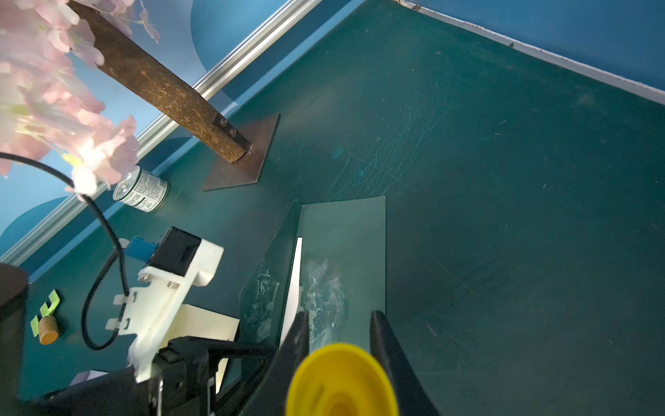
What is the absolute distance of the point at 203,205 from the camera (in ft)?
1.41

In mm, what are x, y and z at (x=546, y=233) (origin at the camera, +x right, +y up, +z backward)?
(176, -30, -191)

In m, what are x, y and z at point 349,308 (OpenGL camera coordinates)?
(0.017, -0.106, -0.231)

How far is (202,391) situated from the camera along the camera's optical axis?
0.17 metres

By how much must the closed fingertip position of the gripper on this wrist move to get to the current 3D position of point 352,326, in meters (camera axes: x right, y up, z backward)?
(0.014, -0.067, -0.127)

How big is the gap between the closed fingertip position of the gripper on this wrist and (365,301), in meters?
0.14

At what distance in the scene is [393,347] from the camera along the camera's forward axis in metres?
0.08

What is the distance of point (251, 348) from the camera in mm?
215

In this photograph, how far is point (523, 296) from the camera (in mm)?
179

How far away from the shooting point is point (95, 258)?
0.53 m

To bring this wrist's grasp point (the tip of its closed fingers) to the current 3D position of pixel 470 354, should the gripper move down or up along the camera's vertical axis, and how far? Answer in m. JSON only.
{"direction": "down", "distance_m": 0.063}

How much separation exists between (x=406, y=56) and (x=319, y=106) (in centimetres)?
15.8

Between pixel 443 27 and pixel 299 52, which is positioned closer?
pixel 443 27

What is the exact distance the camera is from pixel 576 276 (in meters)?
0.17

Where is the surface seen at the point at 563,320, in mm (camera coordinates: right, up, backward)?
(163, -84, -165)

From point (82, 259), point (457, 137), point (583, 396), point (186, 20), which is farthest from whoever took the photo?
point (82, 259)

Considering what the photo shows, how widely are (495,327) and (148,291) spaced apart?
0.28 metres

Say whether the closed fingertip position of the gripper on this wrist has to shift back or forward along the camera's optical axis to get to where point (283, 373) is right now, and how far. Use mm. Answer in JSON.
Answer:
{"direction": "back", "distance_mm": 23}

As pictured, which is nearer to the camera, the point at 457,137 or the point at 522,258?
the point at 522,258

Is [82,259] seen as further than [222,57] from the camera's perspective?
Yes

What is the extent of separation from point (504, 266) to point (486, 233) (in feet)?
0.09

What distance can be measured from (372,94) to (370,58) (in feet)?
0.28

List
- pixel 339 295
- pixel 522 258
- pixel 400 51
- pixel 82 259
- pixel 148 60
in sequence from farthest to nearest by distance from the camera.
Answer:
pixel 82 259
pixel 400 51
pixel 148 60
pixel 339 295
pixel 522 258

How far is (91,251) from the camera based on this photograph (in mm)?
555

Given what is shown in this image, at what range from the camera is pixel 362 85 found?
0.38m

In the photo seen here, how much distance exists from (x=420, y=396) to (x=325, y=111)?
382mm

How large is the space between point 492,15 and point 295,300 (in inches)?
15.69
